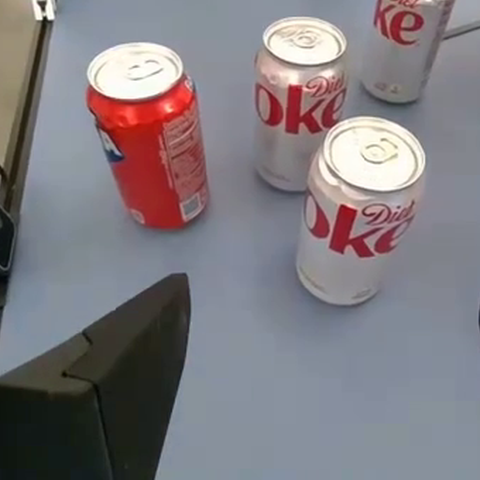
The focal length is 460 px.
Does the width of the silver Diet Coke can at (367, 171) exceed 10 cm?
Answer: No
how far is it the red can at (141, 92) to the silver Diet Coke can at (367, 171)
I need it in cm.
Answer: Around 13.5 cm
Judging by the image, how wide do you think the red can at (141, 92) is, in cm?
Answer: Around 6.1 cm
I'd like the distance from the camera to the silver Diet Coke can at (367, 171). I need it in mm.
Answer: Around 234 mm
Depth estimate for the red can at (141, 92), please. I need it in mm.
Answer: Around 256 mm
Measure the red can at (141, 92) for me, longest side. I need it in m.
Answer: Around 0.125 m
